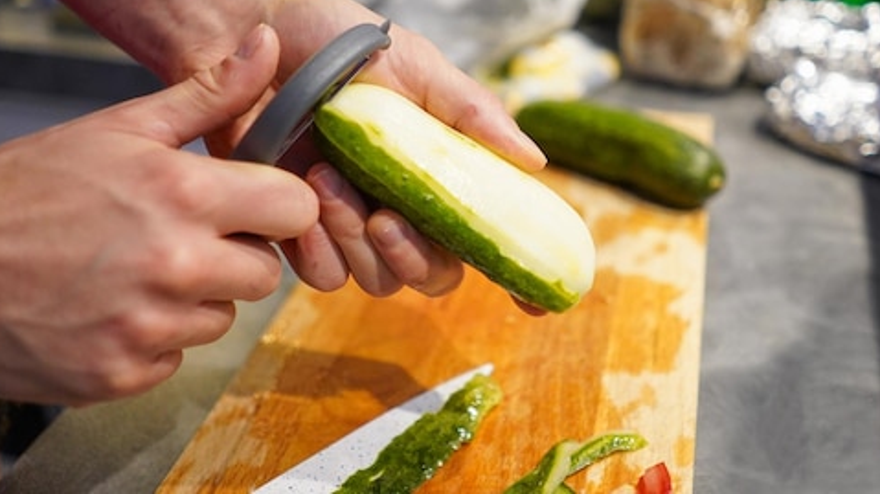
open gripper how much for the partially peeled cucumber seen at (458, 193)? Reply in plain English. The physical width of the partially peeled cucumber seen at (458, 193) comes out to 4.4 centimetres.
Quick check: width of the whole green cucumber seen at (625, 151)? Reply in plain English. The physical width of the whole green cucumber seen at (625, 151) comes out to 4.2 centimetres.
Can you tell how far the whole green cucumber seen at (625, 151) is from the camera? Reply in plain English. In camera coordinates, the whole green cucumber seen at (625, 151) has a depth of 78.5 centimetres.
Which would the camera see as farther away: the aluminum foil wrapped package seen at (868, 123) or the vegetable peeler? Reply in plain English. Between the aluminum foil wrapped package seen at (868, 123) and the vegetable peeler, the one lying at greater depth is the aluminum foil wrapped package.
